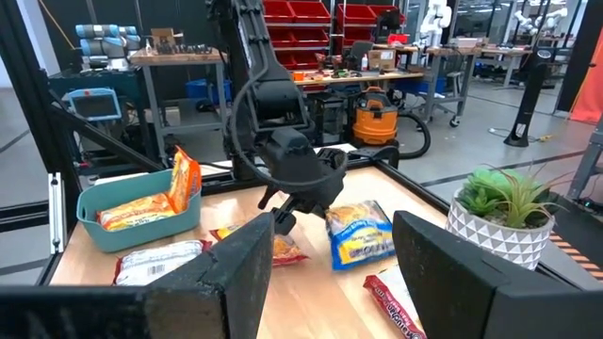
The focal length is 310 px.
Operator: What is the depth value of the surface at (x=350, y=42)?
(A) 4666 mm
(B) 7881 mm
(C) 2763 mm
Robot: (A) 4666 mm
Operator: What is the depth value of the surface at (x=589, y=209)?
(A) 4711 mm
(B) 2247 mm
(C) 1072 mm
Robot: (B) 2247 mm
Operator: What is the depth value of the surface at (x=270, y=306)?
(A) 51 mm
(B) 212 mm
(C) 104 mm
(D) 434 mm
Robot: (D) 434 mm
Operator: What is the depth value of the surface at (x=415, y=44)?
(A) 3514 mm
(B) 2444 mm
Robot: (A) 3514 mm
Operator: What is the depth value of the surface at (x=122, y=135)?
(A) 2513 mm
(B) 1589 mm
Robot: (A) 2513 mm
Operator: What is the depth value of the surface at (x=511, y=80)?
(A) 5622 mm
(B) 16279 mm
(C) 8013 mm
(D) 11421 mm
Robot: (A) 5622 mm
